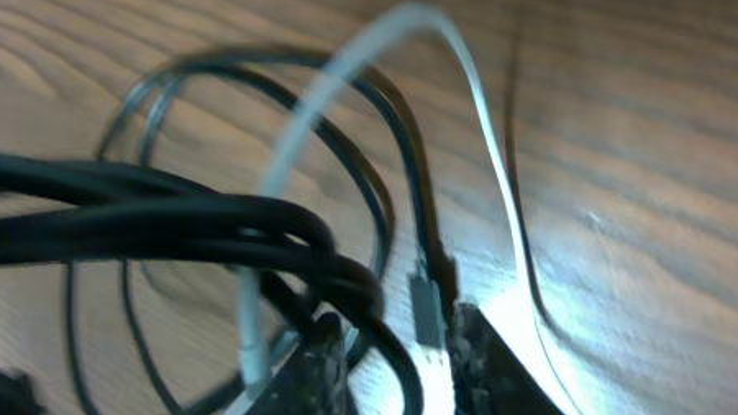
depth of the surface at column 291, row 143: 21.9 cm
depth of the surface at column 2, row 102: 29.4 cm
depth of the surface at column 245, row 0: 21.5 cm
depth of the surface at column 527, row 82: 17.5 cm
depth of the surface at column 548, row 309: 18.6 cm
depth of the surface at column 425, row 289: 20.3 cm
